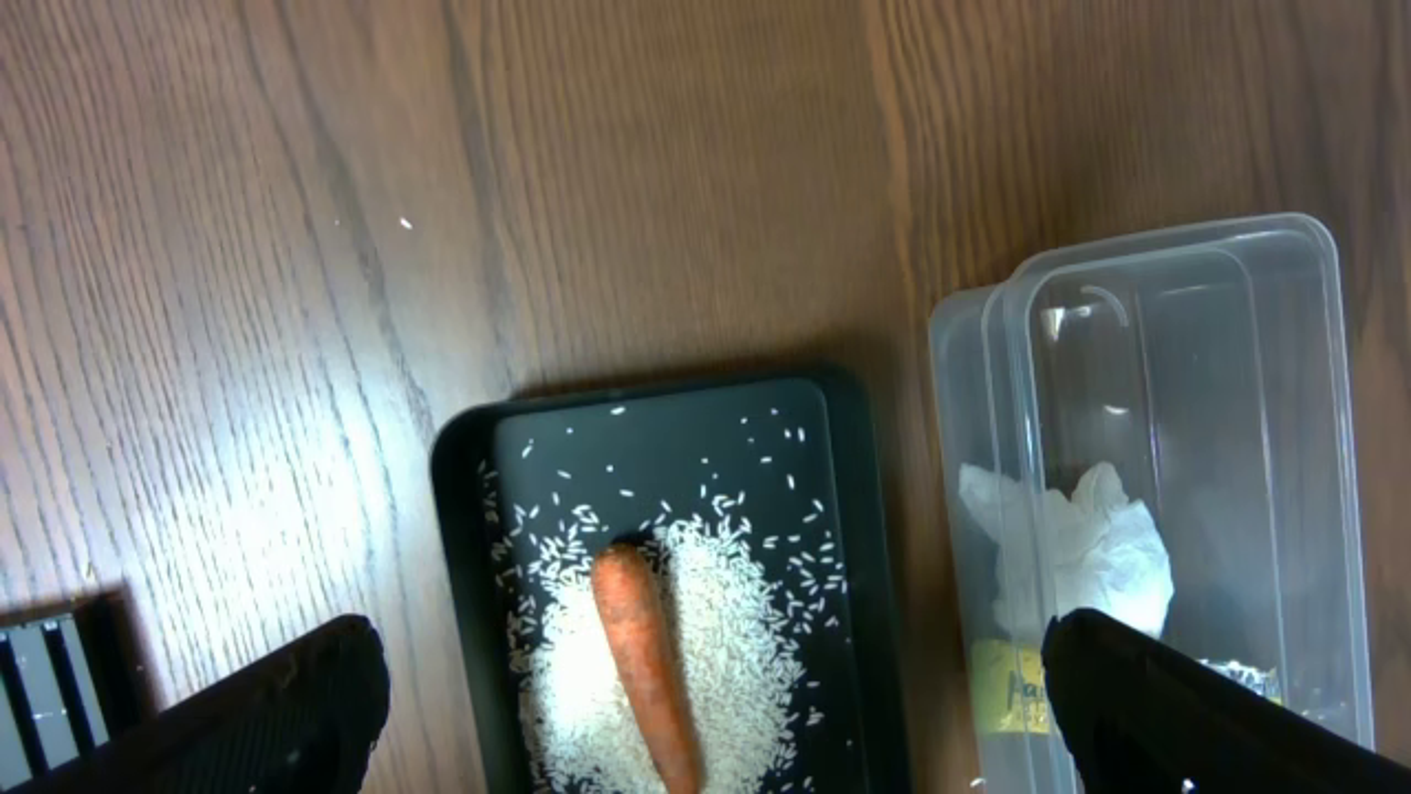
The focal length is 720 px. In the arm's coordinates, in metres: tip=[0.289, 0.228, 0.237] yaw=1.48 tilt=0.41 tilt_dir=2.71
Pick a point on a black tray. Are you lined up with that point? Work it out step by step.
Black tray: at (649, 431)
Spot straight below the gripper: (633, 431)
Gap right in the picture ≈ 0.008 m
Gap up in the picture ≈ 0.001 m
Picture right, in the arm's axes = (cos(yaw), sin(yaw)) = (cos(1.48), sin(1.48)) = (0.091, 0.996)
Picture up, in the arm's axes = (-sin(yaw), cos(yaw)) = (-0.996, 0.091)
Move = gap right × picture right + gap up × picture up = 0.008 × (0.091, 0.996) + 0.001 × (-0.996, 0.091) = (0.000, 0.008) m
New position = tip + move = (0.289, 0.228) + (0.000, 0.008) = (0.289, 0.236) m
Distance to move = √(0.000² + 0.008²) = 0.008 m
Lined up (within 0.02 m)? 0.008 < 0.02, so yes
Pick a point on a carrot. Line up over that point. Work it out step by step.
Carrot: at (625, 592)
Spot straight below the gripper: (633, 431)
Gap right in the picture ≈ -0.004 m
Gap up in the picture ≈ -0.069 m
Picture right, in the arm's axes = (cos(yaw), sin(yaw)) = (cos(1.48), sin(1.48)) = (0.091, 0.996)
Picture up, in the arm's axes = (-sin(yaw), cos(yaw)) = (-0.996, 0.091)
Move = gap right × picture right + gap up × picture up = -0.004 × (0.091, 0.996) + (-0.069) × (-0.996, 0.091) = (0.068, -0.010) m
New position = tip + move = (0.289, 0.228) + (0.068, -0.010) = (0.357, 0.218) m
Distance to move = √(0.068² + (-0.010)²) = 0.069 m
Lined up to begin with (within 0.02 m)? 0.069 ≥ 0.02, so no
